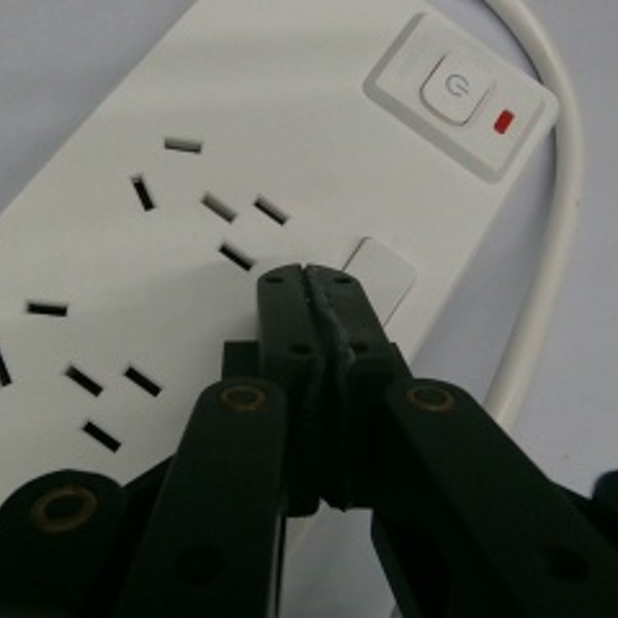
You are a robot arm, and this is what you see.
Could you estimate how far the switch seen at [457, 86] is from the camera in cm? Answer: The switch seen at [457, 86] has a depth from the camera of 13.0 cm.
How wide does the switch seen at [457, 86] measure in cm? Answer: The true width of the switch seen at [457, 86] is 1.3 cm.
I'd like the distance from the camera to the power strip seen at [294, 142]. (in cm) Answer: The scene depth at the power strip seen at [294, 142] is 12.3 cm.
